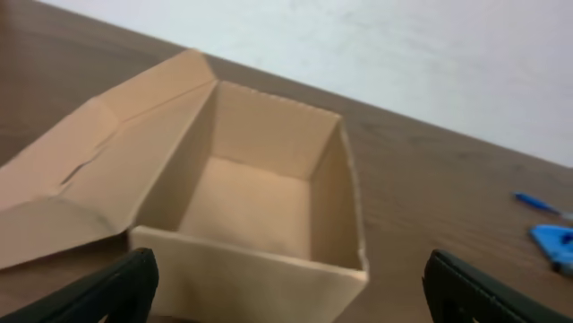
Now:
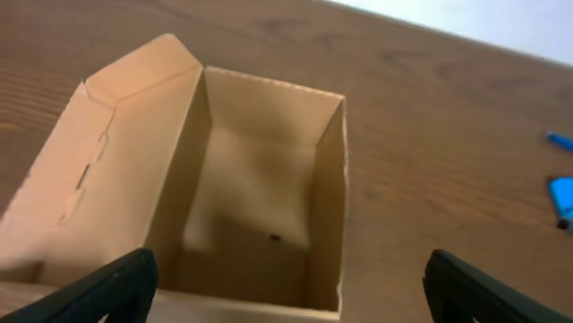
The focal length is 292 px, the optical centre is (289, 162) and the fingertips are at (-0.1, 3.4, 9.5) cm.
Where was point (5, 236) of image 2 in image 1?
out of view
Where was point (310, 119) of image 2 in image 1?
[307, 144]
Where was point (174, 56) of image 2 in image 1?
[192, 70]
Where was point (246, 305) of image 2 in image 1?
[260, 253]
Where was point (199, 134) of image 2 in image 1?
[198, 153]
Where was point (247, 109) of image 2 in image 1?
[250, 130]
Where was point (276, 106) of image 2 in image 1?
[278, 125]
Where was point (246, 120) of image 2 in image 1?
[246, 146]
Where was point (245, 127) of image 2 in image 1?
[243, 155]
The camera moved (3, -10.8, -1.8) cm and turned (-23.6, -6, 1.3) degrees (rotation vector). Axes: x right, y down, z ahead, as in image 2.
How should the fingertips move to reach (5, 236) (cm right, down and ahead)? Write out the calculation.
Match in image 1: out of view, so can't triangulate
Depth by eye ≈ 23.4 cm
Right of the camera ≈ -23.1 cm
Down from the camera ≈ 6.0 cm
Offset = (right, down, depth) − fingertips = (-23.1, 6.0, 23.4) − (-0.1, 3.4, 9.5) = (-23.0, 2.6, 13.9) cm
Between the fingers? no
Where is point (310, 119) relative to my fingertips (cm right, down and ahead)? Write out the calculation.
Match in image 1: (307, 144)
Lens distortion: small
Without the rotation = (307, 144) rotated by (23.6, 6, -1.3) degrees = (341, 10)
Disparity in y = 10 − 119 = -109 px
Pixels from centre = 10 − 162 = -152 px
Depth = (focal length × move down − pixels from centre × move ahead) ÷ disparity = (292 × (-10.8) − (-152) × (-1.8)) ÷ (-109) = (-3153.6 − 273.6) ÷ (-109) = -3427.2 ÷ (-109) = 31.4 cm
Right of the camera = (x − centre x) × depth ÷ focal length = (310 − 289) × 31.4 ÷ 292 = 2.3 cm
Down from the camera = (y − centre y) × depth ÷ focal length = (119 − 162) × 31.4 ÷ 292 = -4.6 cm
Offset = (right, down, depth) − fingertips = (2.3, -4.6, 31.4) − (-0.1, 3.4, 9.5) = (2.4, -8.0, 21.9) cm
Between the fingers? no
